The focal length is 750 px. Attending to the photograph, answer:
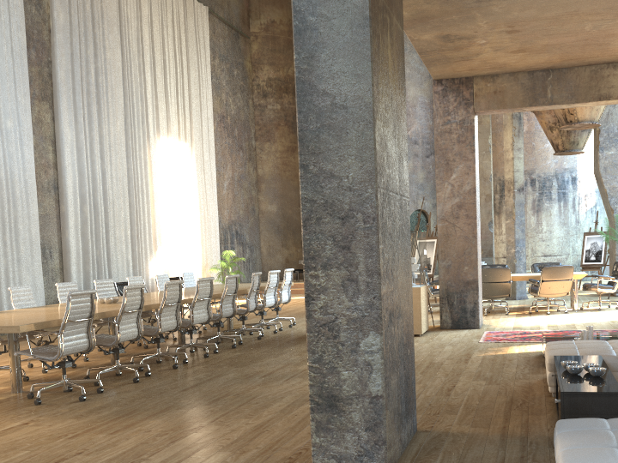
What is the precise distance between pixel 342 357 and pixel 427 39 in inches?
246

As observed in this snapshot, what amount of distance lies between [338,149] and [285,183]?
76.4ft

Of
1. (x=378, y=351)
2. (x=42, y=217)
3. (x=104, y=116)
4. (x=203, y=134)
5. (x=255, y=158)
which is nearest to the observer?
(x=378, y=351)

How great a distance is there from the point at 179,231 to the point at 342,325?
16884mm

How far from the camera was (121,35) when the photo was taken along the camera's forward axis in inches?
729

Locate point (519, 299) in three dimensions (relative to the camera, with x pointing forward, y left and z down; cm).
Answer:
(1716, -487, 157)

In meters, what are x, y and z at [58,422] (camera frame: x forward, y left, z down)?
(6.09, 2.02, 1.55)

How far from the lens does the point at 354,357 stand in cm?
420

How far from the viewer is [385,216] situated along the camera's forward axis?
4.39m

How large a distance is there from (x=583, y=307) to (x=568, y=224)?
10125 millimetres

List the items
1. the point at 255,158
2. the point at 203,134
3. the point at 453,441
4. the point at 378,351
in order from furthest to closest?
the point at 255,158
the point at 203,134
the point at 453,441
the point at 378,351

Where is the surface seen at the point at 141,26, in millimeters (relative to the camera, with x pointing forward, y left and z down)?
(19465, 4108, -5013)

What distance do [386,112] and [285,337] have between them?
293 inches

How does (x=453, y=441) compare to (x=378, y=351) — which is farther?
(x=453, y=441)

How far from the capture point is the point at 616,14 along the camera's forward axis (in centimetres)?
869

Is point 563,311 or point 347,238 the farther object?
point 563,311

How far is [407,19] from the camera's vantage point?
28.5ft

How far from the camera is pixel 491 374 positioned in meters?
7.37

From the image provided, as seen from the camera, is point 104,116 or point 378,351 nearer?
point 378,351

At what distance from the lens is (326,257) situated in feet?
14.0

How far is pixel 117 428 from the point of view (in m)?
5.76

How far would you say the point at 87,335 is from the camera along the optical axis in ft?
24.2

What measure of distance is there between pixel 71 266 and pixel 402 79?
478 inches
